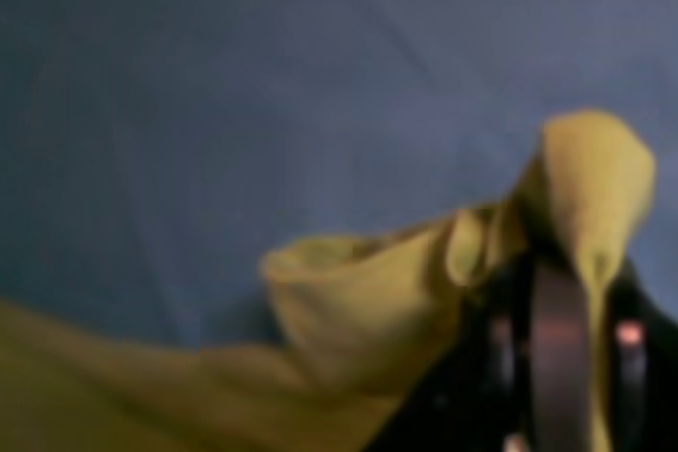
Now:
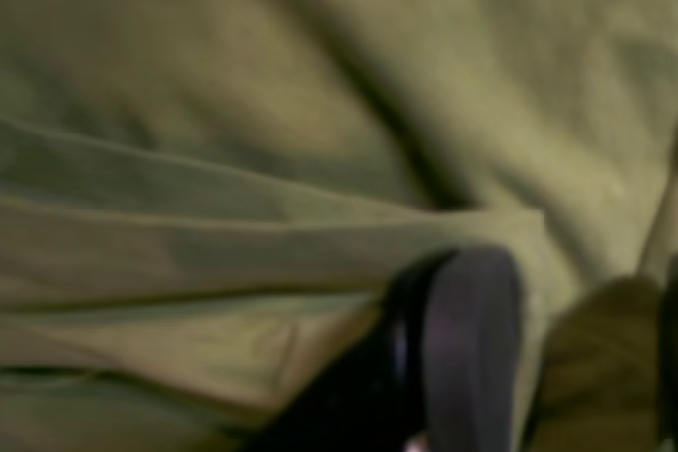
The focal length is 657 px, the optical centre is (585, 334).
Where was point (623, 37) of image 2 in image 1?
out of view
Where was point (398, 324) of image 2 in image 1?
on the gripper
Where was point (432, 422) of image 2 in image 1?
on the gripper
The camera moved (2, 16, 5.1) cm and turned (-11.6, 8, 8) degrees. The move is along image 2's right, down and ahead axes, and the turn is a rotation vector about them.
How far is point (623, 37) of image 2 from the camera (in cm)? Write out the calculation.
Match in image 1: out of view, so can't triangulate
Depth by eye ≈ 11.1 cm
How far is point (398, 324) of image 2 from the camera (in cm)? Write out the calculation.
Match in image 1: it moves with the camera, so can't triangulate
Depth by eye ≈ 9.0 cm
